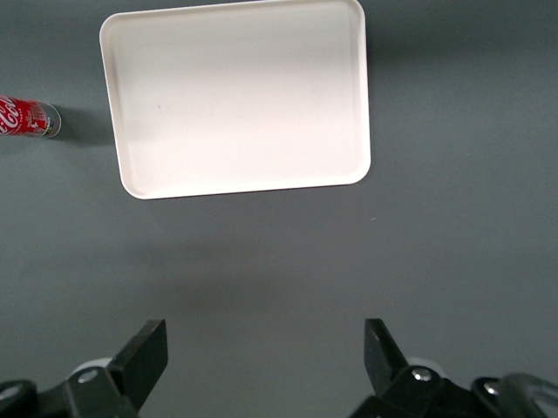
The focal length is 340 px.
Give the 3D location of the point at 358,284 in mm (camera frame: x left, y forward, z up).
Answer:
(-122, 542, -121)

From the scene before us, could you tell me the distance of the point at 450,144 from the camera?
0.51 m

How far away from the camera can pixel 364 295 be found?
1.788ft

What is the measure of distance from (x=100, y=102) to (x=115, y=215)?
17.2 cm

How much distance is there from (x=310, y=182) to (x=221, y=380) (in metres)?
0.37

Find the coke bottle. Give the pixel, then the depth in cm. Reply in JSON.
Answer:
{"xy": [29, 117], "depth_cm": 43.8}

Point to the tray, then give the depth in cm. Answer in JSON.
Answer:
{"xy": [235, 96], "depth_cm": 49.6}

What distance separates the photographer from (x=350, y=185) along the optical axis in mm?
517

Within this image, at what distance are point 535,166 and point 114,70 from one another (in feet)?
2.14

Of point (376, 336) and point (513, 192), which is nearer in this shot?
point (376, 336)

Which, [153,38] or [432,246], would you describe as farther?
[432,246]

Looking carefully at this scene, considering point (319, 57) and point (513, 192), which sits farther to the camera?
point (513, 192)

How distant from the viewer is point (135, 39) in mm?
483

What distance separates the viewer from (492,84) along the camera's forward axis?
495mm

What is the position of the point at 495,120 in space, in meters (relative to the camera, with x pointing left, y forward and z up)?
(-0.322, 0.503, 0.135)

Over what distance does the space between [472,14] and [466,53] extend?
54mm

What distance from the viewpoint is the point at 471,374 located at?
56.9cm

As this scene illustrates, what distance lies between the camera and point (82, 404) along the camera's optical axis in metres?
0.08

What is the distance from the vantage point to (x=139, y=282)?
1.768ft
